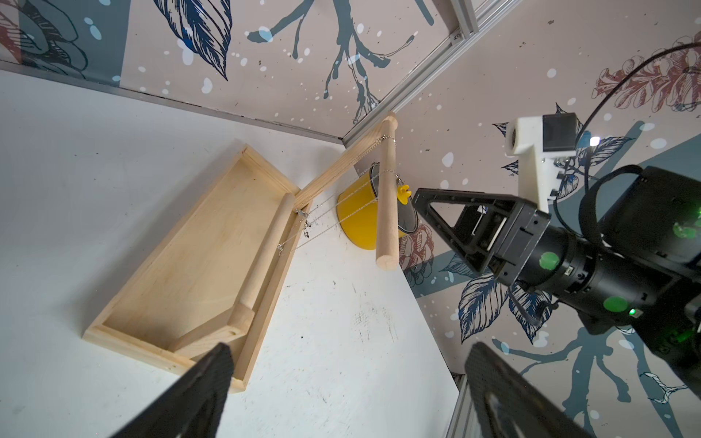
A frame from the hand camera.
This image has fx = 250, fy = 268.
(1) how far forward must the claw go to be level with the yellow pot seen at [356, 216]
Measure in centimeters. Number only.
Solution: 41.1
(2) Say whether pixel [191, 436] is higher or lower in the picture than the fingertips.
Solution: lower
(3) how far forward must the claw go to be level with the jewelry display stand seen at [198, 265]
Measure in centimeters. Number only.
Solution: 19.1
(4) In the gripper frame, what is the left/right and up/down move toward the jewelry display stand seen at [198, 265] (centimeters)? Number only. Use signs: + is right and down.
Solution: -19.3, 10.9
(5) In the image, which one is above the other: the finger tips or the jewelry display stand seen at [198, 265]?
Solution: the jewelry display stand seen at [198, 265]
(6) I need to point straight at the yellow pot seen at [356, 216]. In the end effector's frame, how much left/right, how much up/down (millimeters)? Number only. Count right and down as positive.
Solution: 18, 156
